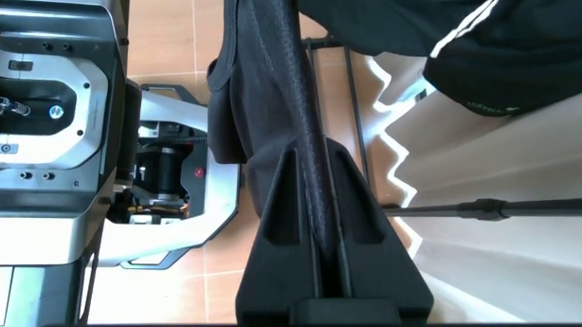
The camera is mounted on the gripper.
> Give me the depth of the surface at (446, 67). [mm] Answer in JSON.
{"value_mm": 544}
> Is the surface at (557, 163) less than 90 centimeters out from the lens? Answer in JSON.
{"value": true}
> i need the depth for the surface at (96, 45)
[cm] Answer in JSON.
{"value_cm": 40.5}
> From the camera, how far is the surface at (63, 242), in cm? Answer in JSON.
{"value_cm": 34.0}
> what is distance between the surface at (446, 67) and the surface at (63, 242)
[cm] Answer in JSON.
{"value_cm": 62.9}
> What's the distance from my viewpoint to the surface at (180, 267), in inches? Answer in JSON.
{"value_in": 46.4}
